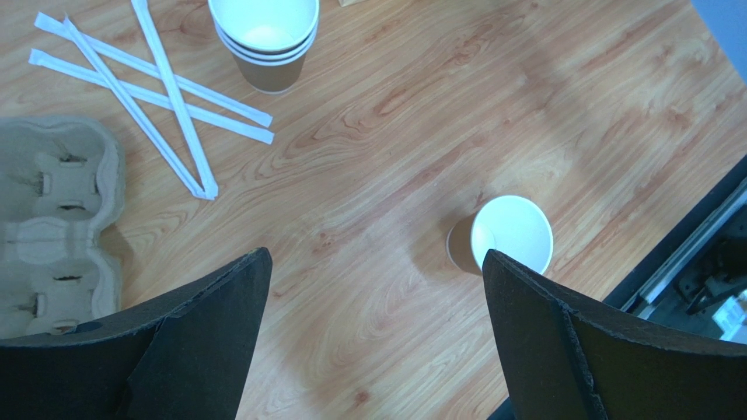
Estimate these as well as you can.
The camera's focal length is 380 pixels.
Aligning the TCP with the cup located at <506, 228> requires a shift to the right.
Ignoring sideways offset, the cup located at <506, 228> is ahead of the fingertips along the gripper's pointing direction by 16.0 centimetres.
